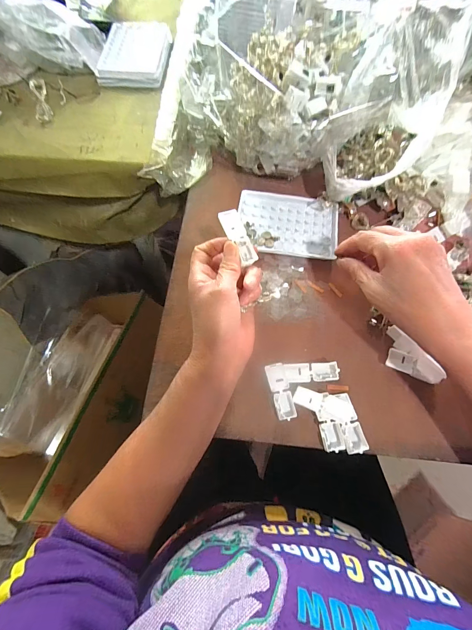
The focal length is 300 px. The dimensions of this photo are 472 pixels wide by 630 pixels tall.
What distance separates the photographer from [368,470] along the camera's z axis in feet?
1.675

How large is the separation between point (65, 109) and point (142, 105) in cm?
11.1

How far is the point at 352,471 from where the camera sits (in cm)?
52.1

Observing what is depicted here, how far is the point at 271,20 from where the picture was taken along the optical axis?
380mm

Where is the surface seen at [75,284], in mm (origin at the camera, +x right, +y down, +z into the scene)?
(-416, -80, 786)

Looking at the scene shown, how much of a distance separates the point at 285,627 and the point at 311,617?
0.068ft

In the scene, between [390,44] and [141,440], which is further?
[390,44]

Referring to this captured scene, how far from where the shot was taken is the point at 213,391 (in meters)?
0.262

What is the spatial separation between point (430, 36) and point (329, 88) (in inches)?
5.51

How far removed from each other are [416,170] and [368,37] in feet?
0.574

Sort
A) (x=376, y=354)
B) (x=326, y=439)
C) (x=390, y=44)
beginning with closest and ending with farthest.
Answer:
1. (x=326, y=439)
2. (x=376, y=354)
3. (x=390, y=44)

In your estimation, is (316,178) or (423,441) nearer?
(423,441)

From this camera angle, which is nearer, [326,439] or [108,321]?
[326,439]

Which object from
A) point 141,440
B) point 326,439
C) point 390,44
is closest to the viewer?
point 141,440

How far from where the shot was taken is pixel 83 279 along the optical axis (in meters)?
0.792

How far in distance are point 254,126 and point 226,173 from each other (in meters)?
0.076

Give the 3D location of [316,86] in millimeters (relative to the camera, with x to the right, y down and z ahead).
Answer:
(94, -265, 351)

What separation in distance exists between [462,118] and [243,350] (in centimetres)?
38.3

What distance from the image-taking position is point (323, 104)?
1.162 feet

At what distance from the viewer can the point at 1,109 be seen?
451 mm

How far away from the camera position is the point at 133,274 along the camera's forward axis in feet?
2.743

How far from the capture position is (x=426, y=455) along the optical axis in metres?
0.294

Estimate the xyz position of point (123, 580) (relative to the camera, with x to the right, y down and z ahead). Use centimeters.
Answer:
(-8.5, 20.1, 23.0)
